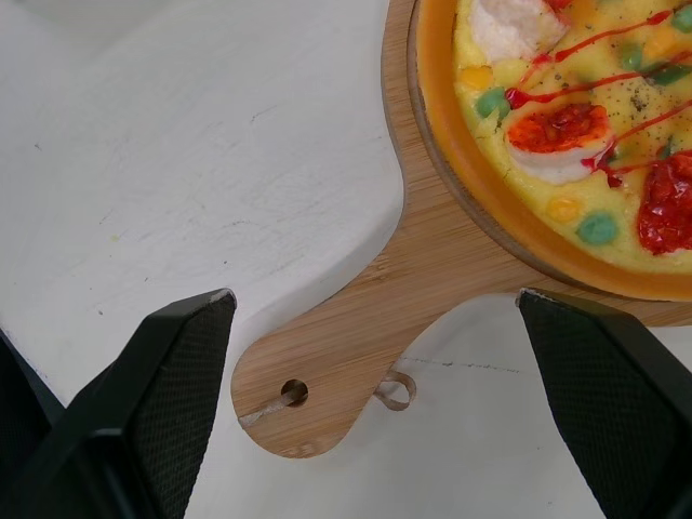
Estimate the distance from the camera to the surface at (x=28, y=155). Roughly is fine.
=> Its depth is about 168 millimeters.
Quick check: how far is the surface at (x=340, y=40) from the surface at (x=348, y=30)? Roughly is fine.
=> Estimated: 5 millimeters.
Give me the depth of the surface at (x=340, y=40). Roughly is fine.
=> 171 millimeters, roughly.
